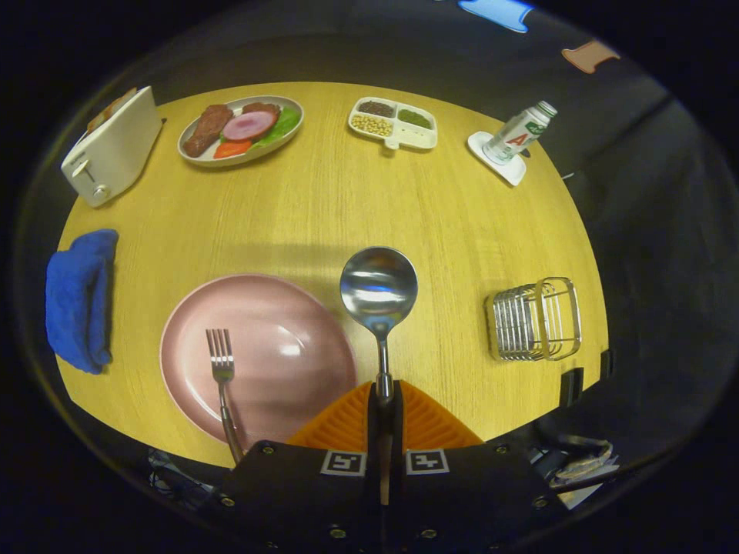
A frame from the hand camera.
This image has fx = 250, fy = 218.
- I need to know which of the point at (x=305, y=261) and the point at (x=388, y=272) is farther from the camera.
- the point at (x=305, y=261)
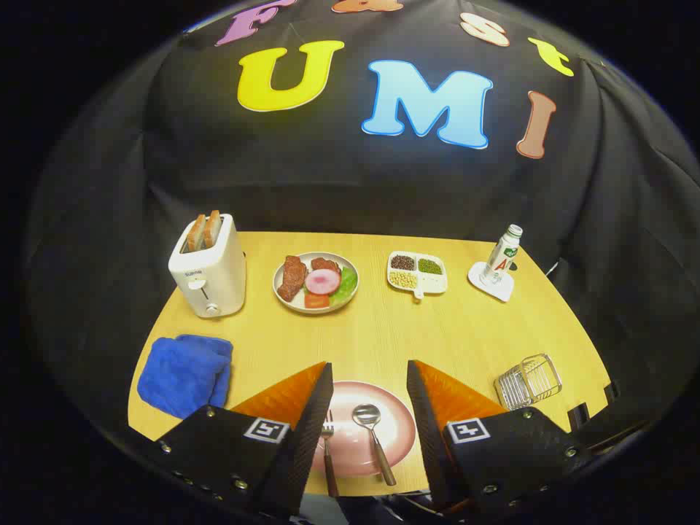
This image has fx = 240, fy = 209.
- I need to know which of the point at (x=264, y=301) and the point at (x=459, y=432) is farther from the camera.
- the point at (x=264, y=301)
